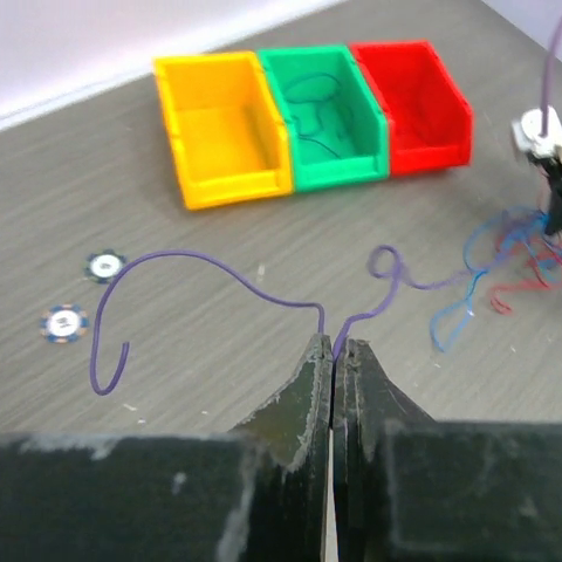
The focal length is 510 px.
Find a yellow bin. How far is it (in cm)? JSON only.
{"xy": [227, 131], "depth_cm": 64.5}
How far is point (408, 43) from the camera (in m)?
0.678
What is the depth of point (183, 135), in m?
0.628
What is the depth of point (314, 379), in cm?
10.4
